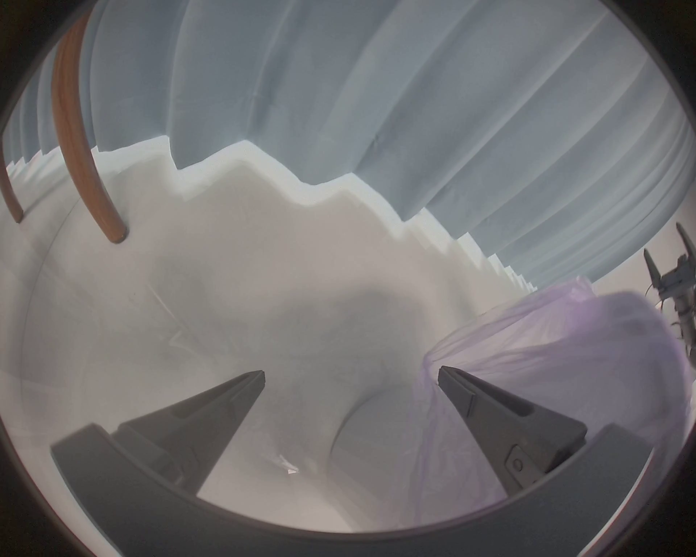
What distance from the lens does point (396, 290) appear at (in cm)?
33.0

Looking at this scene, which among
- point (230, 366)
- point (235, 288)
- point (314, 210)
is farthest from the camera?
point (314, 210)

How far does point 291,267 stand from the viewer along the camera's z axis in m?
0.243

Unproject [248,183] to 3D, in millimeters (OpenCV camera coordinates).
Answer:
(-159, -155, 261)

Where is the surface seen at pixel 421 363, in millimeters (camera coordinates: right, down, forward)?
(123, 140, 282)

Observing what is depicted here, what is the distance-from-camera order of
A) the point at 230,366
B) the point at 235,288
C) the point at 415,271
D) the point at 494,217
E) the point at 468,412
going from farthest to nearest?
the point at 494,217 → the point at 415,271 → the point at 235,288 → the point at 230,366 → the point at 468,412

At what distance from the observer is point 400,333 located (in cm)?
29.0

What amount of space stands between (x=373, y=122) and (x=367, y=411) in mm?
434

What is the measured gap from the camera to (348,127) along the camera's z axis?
0.239 m

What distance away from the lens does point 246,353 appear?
0.556 ft

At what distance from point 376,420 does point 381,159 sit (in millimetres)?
426

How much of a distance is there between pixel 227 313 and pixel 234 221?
5.07 inches

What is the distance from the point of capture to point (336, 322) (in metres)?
0.241

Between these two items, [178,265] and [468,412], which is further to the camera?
[178,265]

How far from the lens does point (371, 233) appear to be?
35.5 cm

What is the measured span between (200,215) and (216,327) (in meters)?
0.153

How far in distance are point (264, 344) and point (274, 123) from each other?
32.2cm

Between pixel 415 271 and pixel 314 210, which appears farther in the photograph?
pixel 415 271

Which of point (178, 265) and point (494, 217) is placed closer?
point (178, 265)

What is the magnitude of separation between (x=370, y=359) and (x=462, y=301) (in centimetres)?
33.4

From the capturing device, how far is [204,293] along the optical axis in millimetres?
171

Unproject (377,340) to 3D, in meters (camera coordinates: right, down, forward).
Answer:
(0.043, 0.089, 0.261)

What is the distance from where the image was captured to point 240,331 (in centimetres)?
17.6
